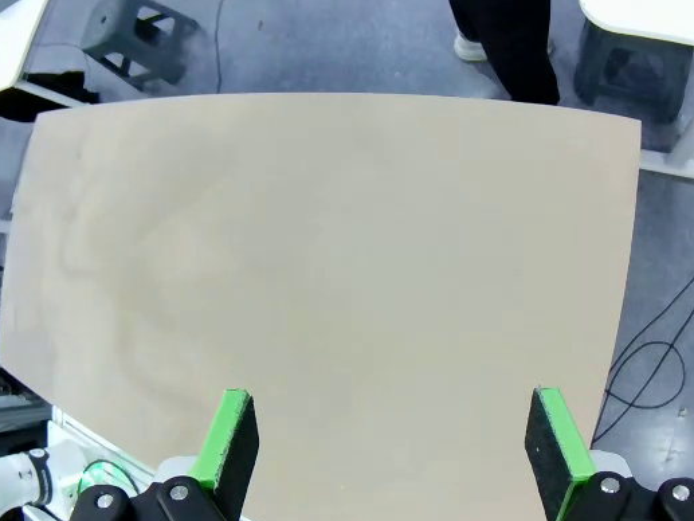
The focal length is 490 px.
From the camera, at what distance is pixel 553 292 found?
49.0 cm

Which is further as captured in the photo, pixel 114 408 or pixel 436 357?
pixel 114 408

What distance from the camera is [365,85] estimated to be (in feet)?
5.337

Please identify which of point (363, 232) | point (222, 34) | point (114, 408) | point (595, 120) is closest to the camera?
point (595, 120)

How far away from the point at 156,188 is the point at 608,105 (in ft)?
4.212

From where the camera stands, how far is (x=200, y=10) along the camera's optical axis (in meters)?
2.046

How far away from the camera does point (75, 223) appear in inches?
32.77

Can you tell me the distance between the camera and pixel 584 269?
0.478 m

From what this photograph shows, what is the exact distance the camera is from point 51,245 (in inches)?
33.99

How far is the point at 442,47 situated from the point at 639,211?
838 millimetres

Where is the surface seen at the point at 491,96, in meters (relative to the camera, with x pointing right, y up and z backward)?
(0.455, 0.527, -1.438)

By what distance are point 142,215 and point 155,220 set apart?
33mm

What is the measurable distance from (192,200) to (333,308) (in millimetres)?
287

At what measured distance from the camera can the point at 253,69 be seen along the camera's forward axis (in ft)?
6.077

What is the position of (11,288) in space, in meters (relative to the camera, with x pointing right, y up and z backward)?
(-0.772, -0.055, -0.926)

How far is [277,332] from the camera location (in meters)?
0.622

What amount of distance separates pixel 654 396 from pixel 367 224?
1114 millimetres

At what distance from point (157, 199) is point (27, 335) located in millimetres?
483

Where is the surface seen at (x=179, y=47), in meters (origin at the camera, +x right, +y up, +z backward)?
(-0.802, 1.008, -2.060)

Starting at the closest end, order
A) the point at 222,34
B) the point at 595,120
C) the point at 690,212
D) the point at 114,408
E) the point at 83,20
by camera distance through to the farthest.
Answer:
the point at 595,120 < the point at 114,408 < the point at 690,212 < the point at 222,34 < the point at 83,20

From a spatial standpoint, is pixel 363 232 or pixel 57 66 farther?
pixel 57 66

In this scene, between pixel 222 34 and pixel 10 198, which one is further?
pixel 10 198

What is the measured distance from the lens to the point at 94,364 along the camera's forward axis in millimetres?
774
